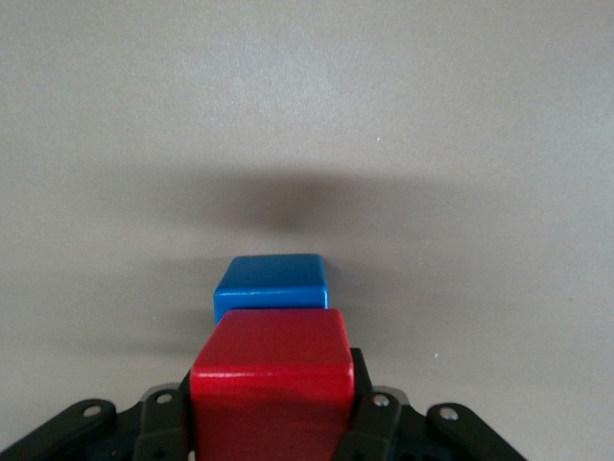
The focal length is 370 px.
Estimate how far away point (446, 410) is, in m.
0.107
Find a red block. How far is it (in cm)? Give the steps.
Location: (271, 379)
Edges: (190, 385), (353, 385)
Size in the image = 353 - 190 = 163 px
True size: about 5.2 cm
Distance = focal length * true size / size in the image = 370 * 5.2 / 163 = 11.8 cm
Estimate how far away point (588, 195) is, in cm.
20.4
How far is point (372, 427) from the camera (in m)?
0.102
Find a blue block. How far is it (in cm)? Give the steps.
Location: (267, 280)
Edges: (215, 291), (324, 276)
Size in the image = sqrt((324 - 215)^2 + (291 - 276)^2) = 110 px
True size: about 5.0 cm
Distance = focal length * true size / size in the image = 370 * 5.0 / 110 = 16.8 cm
